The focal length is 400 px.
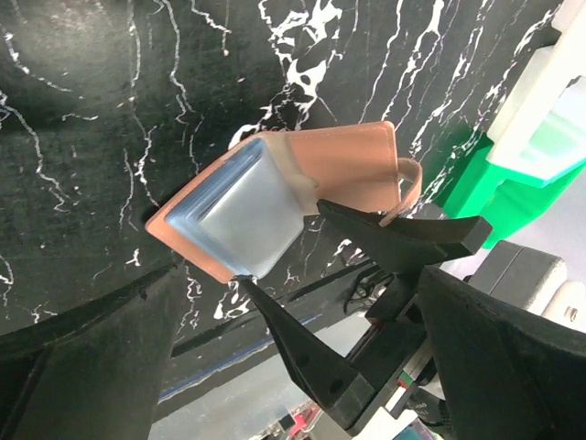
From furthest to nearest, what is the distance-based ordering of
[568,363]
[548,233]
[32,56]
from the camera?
[548,233], [32,56], [568,363]

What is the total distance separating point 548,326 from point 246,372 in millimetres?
469

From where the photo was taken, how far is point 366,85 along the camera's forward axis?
0.262m

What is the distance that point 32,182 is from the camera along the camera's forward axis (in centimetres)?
17.4

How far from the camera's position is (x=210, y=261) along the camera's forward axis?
0.273 meters

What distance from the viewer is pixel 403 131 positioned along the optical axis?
33.1 centimetres

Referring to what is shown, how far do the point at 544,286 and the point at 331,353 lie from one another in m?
0.105

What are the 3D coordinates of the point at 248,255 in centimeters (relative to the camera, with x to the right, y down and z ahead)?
(-3.1, 2.5, 27.9)

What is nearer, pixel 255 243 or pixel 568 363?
pixel 568 363

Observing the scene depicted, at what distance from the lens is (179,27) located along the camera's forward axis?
0.166 meters

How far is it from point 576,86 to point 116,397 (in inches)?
23.09

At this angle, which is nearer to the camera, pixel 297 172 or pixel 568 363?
pixel 568 363

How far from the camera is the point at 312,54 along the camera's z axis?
21.7cm

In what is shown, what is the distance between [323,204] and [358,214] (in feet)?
0.092

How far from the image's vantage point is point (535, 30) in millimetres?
347

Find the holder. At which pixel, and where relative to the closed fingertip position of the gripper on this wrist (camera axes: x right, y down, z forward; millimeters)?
[349,169], offset (32, -50, 94)

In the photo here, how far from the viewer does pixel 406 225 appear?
0.241 metres

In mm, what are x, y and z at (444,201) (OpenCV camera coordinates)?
(201, -25, 517)
